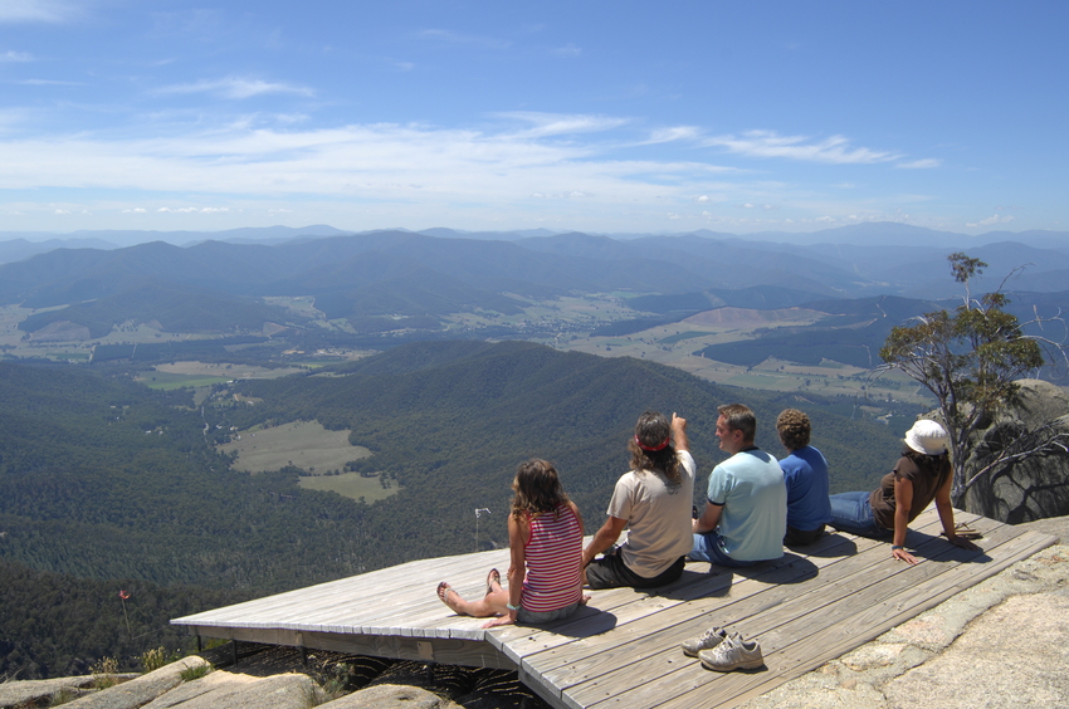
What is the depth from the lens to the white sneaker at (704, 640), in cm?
465.2
